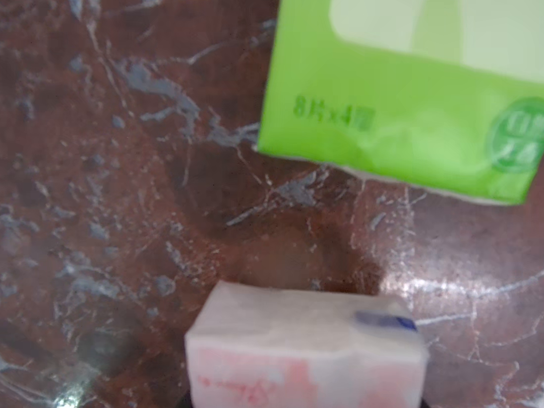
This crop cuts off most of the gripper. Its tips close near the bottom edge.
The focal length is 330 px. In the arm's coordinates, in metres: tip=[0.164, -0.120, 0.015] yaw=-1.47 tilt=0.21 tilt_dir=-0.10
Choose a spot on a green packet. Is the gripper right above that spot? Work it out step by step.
Green packet: at (438, 18)
Going straight down, the gripper lands at: (299, 405)
Offset right in the picture ≈ 0.021 m
Offset up in the picture ≈ 0.087 m
Picture right, in the arm's axes = (cos(yaw), sin(yaw)) = (cos(-1.47), sin(-1.47)) = (0.101, -0.995)
Picture up, in the arm's axes = (-sin(yaw), cos(yaw)) = (0.995, 0.101)
Move = offset right × picture right + offset up × picture up = 0.021 × (0.101, -0.995) + 0.087 × (0.995, 0.101) = (0.089, -0.012) m
New position = tip + move = (0.164, -0.120) + (0.089, -0.012) = (0.253, -0.132) m
Length of the move = √(0.089² + (-0.012)²) = 0.090 m
Lined up (within 0.02 m)? 0.090 ≥ 0.02, so no
